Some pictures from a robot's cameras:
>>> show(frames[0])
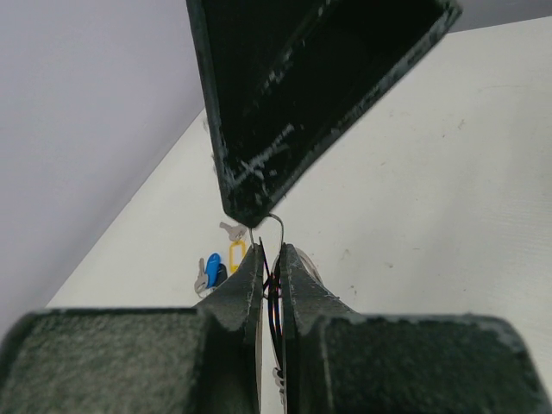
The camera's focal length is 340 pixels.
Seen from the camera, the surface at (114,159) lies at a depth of 25.4 inches.
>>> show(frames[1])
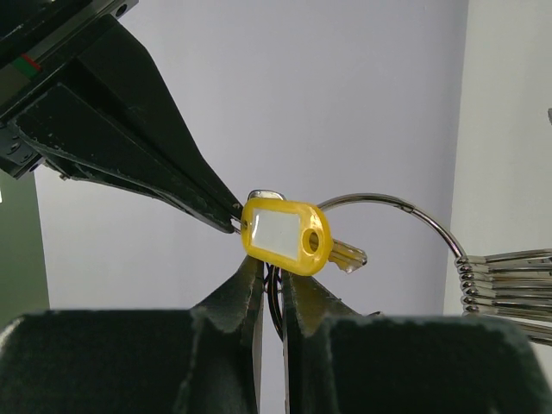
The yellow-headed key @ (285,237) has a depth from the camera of 4.2 inches.
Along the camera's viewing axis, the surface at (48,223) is 30.3 inches out.
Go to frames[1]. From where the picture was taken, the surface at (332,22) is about 23.6 inches away.
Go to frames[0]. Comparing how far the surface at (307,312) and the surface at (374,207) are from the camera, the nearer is the surface at (307,312).
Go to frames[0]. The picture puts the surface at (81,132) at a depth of 23.3 inches.
